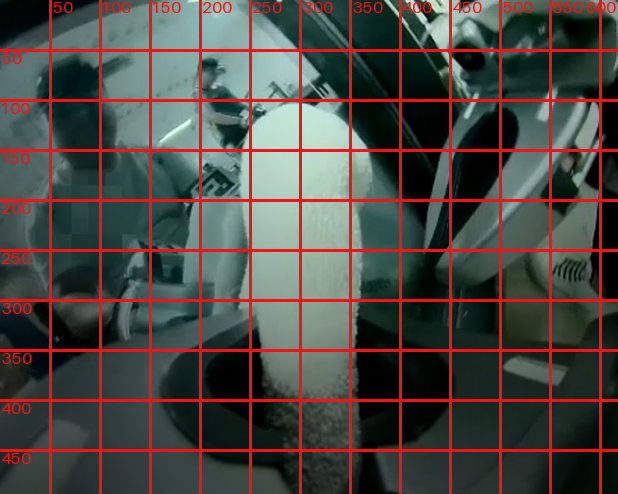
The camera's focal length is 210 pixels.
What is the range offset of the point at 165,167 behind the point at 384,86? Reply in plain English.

The point at 165,167 sits 5.8in further back.

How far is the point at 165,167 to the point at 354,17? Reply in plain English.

Best guess: 21.6in.

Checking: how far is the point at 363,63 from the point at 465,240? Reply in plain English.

It's about 15.4in.

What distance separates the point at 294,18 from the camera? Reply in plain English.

Roughly 9.7in.

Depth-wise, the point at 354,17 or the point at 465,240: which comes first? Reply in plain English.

That would be the point at 465,240.

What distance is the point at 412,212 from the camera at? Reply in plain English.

It's 20.7in away.

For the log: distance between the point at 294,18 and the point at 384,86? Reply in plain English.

roughly 8.5in

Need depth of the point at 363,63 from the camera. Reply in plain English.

That's 11.3in.

